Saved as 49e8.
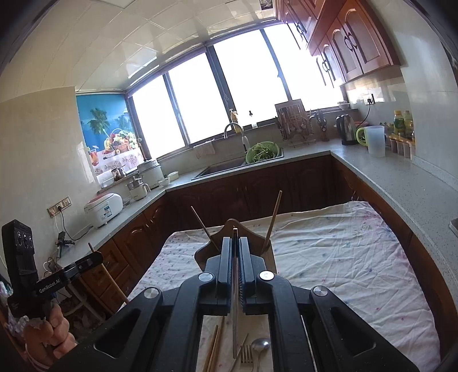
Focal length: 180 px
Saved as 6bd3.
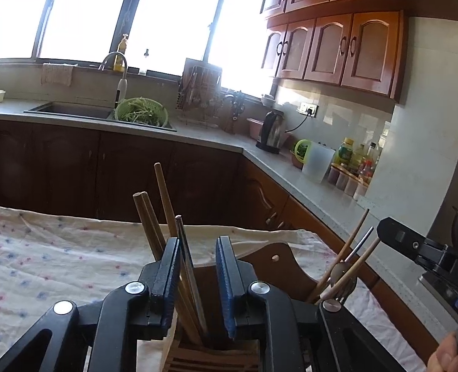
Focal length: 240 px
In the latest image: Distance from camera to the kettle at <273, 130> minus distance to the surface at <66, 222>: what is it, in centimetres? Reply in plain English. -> The extra depth of the kettle at <273, 130> over the surface at <66, 222> is 97 cm.
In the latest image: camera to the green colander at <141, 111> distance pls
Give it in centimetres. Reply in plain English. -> The estimated depth of the green colander at <141, 111> from the camera is 122 cm.
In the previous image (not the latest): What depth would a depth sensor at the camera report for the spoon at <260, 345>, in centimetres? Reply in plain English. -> The z-distance from the camera to the spoon at <260, 345> is 24 cm.
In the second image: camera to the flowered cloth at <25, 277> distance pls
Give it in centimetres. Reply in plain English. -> From where the picture was taken, the flowered cloth at <25, 277> is about 23 cm away.
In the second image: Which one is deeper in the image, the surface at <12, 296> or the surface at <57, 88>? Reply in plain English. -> Measured from the camera, the farther of the surface at <57, 88> and the surface at <12, 296> is the surface at <57, 88>.
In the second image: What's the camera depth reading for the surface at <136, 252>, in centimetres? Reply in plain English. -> The distance between the lens and the surface at <136, 252> is 37 cm.
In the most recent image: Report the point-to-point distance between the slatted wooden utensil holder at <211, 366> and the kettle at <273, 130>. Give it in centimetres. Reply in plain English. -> Measured point to point, the slatted wooden utensil holder at <211, 366> and the kettle at <273, 130> are 128 cm apart.
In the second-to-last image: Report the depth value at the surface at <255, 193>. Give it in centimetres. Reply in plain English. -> Seen from the camera, the surface at <255, 193> lies at a depth of 137 cm.
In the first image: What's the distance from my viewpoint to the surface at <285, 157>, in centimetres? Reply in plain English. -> The range from the camera to the surface at <285, 157> is 123 cm.
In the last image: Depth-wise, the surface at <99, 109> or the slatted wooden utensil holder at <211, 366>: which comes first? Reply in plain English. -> Between the surface at <99, 109> and the slatted wooden utensil holder at <211, 366>, the lens is nearest to the slatted wooden utensil holder at <211, 366>.
